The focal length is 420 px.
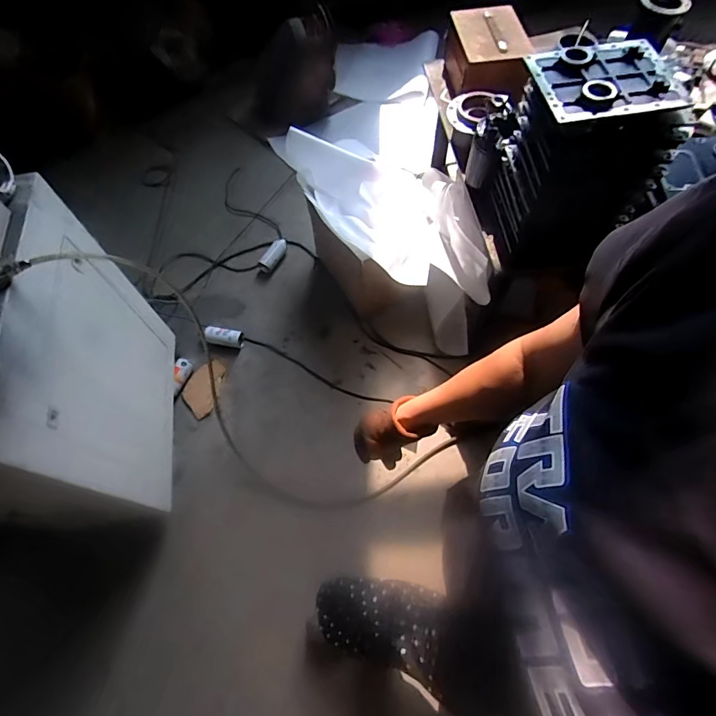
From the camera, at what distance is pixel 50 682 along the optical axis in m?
1.506

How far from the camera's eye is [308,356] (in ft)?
5.020

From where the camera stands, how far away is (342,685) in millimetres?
1097

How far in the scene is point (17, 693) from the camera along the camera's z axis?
143.1 centimetres

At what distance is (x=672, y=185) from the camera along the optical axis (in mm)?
928

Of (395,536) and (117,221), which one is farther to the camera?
(117,221)

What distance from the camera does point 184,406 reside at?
1465mm

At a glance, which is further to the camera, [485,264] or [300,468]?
[300,468]

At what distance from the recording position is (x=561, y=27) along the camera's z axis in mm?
1690

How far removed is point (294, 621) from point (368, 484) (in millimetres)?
407

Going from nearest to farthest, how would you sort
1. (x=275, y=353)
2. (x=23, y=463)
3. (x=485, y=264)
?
1. (x=23, y=463)
2. (x=485, y=264)
3. (x=275, y=353)

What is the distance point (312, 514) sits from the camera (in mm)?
1245

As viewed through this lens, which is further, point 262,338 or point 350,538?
point 262,338

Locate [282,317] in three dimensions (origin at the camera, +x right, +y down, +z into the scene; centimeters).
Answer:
(-28.6, -15.2, 160.5)

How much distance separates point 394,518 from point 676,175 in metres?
1.098

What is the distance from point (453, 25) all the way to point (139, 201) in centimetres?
160.5

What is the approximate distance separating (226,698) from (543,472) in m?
1.249

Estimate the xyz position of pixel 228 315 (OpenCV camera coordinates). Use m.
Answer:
(-0.481, -0.159, 1.571)

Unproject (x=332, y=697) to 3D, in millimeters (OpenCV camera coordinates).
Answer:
(-65, 854, 1080)

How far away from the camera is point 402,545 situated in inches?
48.39

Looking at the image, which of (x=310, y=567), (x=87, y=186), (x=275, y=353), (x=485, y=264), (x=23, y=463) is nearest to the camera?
(x=23, y=463)

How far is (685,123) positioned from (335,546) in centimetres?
126.6
